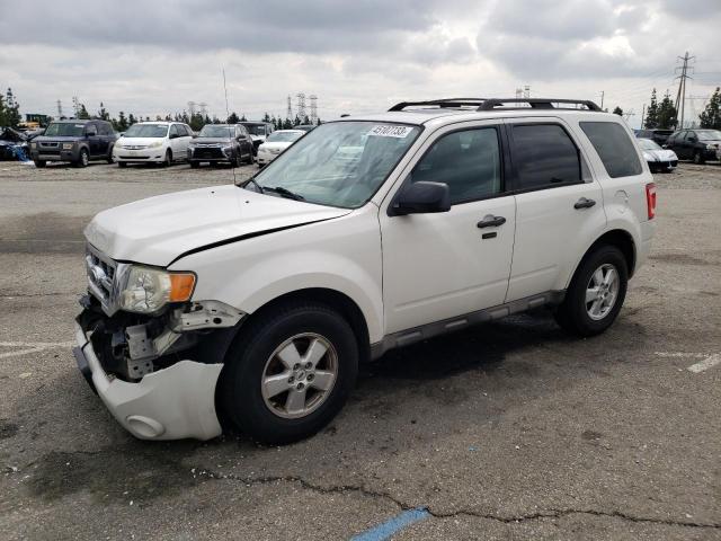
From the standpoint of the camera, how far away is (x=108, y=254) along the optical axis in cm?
321

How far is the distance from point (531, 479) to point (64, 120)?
2631cm

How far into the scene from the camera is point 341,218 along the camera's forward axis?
3430 millimetres

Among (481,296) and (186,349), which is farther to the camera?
(481,296)

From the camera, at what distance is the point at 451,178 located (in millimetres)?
3924

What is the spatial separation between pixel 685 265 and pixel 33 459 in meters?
7.42

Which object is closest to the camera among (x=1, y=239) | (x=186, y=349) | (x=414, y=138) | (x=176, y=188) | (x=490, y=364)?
(x=186, y=349)

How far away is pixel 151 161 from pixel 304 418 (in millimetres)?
22439

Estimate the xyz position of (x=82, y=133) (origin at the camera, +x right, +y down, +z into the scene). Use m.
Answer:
(-10.80, -5.32, 24.14)

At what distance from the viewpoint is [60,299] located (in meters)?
6.12

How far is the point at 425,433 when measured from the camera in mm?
3539

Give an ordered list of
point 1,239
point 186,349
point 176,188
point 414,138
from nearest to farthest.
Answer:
point 186,349, point 414,138, point 1,239, point 176,188

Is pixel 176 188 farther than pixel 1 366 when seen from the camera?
Yes

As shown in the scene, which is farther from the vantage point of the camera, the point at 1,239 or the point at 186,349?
the point at 1,239

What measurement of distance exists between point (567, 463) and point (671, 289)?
13.6ft

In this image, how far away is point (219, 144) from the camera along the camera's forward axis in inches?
930

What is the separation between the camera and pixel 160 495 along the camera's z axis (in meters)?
2.96

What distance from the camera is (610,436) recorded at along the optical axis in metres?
3.51

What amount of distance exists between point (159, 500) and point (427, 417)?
158cm

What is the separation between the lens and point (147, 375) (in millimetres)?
2994

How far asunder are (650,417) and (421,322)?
1481 mm

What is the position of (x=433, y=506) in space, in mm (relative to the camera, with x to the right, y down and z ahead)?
(336, 1093, 2875)

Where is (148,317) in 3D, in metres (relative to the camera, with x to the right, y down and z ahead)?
(-1.05, 0.23, 3.07)
